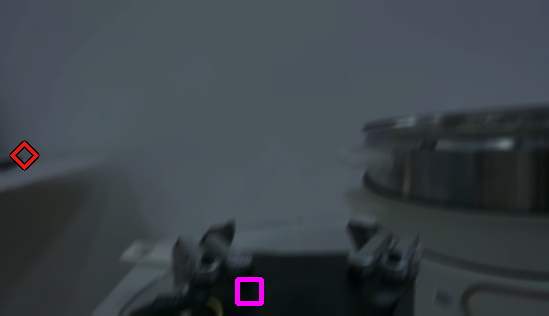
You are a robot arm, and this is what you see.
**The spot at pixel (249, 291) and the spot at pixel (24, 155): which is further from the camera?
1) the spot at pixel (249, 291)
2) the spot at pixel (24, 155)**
2

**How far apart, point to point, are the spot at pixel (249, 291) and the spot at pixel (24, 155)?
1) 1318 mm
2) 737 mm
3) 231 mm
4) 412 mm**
2

